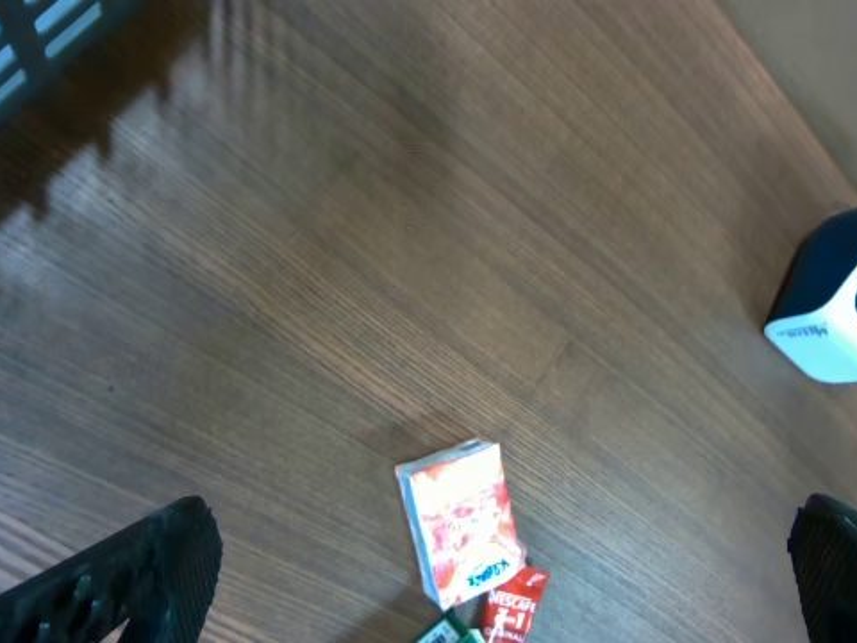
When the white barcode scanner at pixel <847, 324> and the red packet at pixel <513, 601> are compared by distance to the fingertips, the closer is the red packet.
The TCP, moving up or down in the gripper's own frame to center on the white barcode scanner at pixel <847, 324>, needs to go 10.2 cm down.
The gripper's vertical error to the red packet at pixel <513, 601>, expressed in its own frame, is 21.8 cm down.
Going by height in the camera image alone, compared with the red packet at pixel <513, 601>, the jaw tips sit higher.
